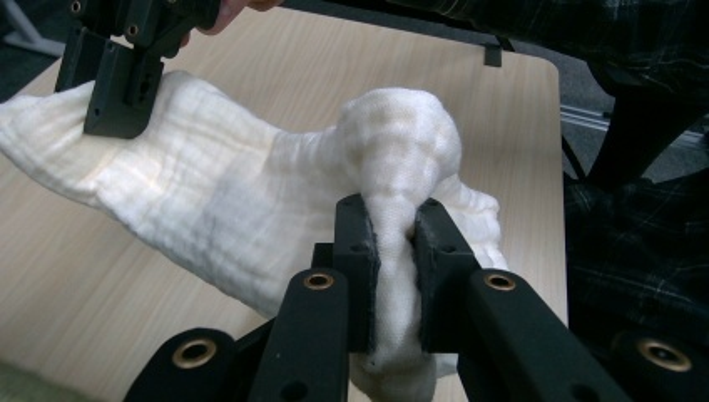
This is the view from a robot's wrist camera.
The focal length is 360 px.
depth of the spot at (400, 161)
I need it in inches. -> Around 4.2 in
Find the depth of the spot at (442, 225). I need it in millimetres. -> Around 89 mm
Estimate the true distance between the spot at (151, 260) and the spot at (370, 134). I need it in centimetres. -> Around 26.8 cm
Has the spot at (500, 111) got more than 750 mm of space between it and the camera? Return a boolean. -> False
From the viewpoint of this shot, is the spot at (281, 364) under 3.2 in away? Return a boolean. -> True
